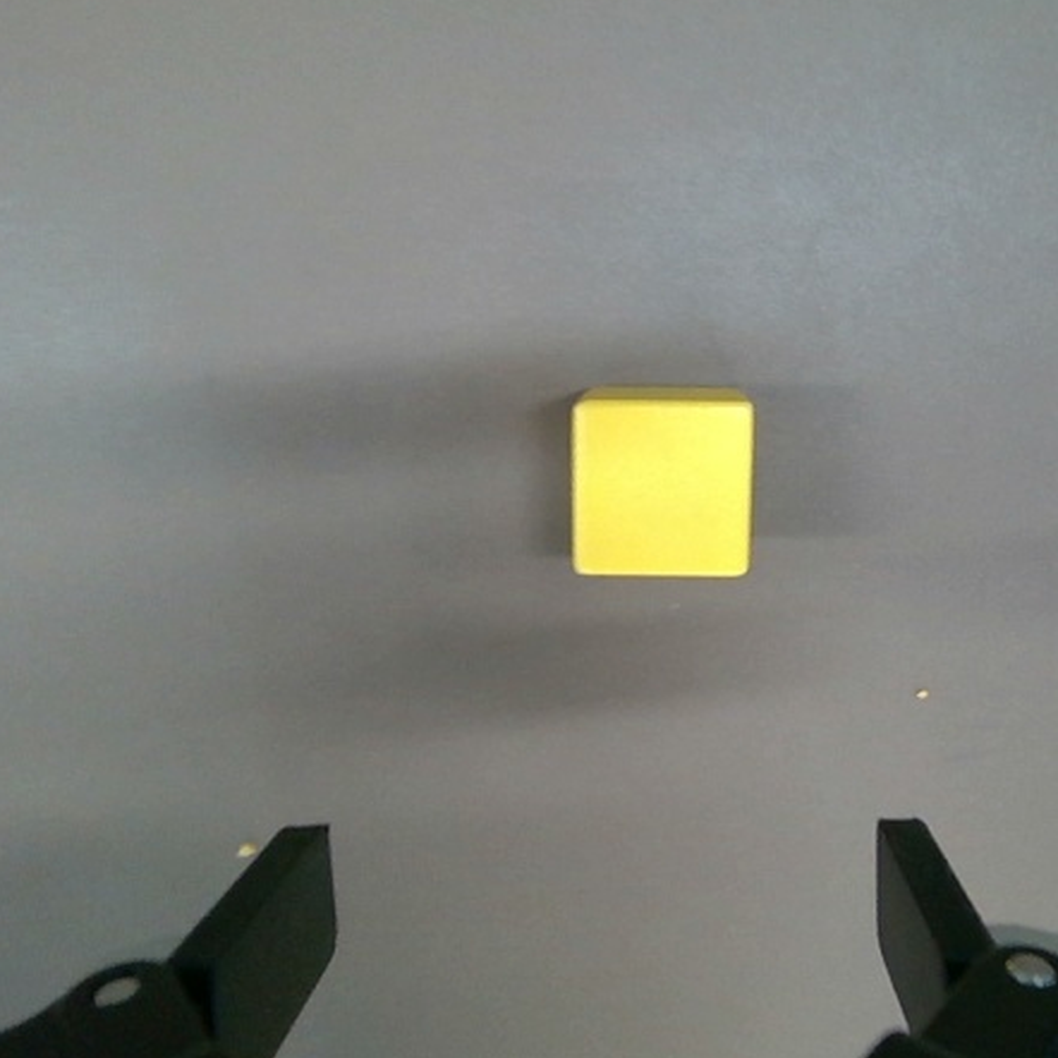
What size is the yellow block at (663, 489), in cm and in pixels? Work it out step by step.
Actual size ≈ 5.2 cm
Endpoints: (663, 388), (663, 575)
Size in the image = 575 − 388 = 187 px
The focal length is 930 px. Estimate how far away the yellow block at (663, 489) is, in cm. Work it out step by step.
Distance from the camera = focal length × actual size / size in the image = 930 × 5.2 / 187 = 25.9 cm
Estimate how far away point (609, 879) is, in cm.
33.3
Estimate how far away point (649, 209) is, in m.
0.286
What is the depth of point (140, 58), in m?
0.277
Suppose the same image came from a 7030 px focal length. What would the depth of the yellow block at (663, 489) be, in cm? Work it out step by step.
Distance from the camera = focal length × actual size / size in the image = 7030 × 5.2 / 187 = 195.5 cm
